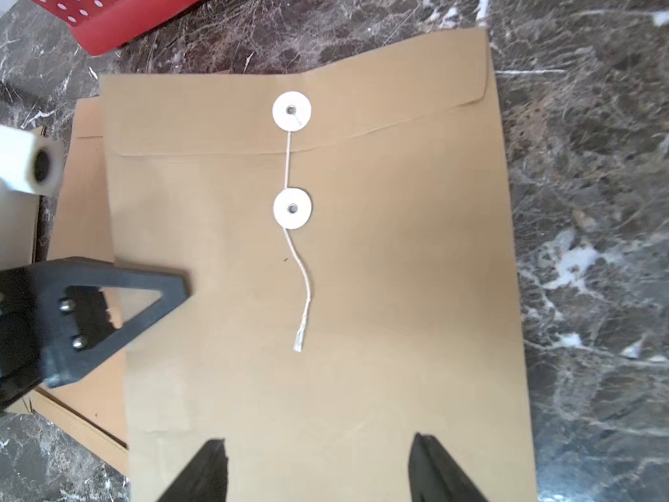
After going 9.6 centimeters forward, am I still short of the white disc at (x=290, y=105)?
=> Yes.
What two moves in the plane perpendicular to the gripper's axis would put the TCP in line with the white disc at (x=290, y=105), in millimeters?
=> Left: 22 millimeters / up: 84 millimeters.
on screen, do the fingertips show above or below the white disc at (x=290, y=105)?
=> Below.
